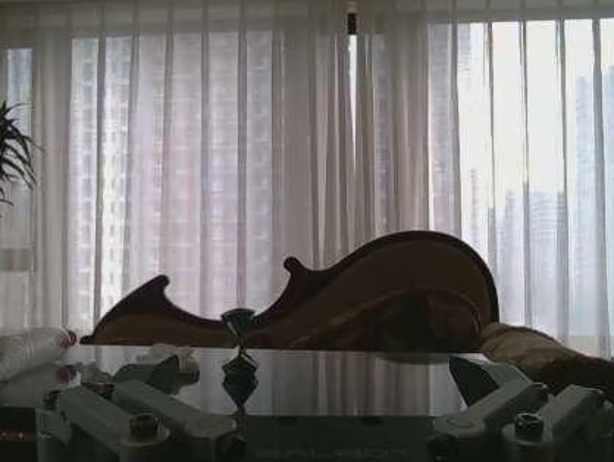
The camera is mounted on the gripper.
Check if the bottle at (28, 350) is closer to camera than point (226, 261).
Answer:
yes
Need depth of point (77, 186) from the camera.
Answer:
303.1 centimeters
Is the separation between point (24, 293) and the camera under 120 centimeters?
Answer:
no
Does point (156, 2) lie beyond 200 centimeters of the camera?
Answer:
yes
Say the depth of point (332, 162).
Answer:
292.9 centimeters
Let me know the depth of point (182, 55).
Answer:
300.5 centimeters
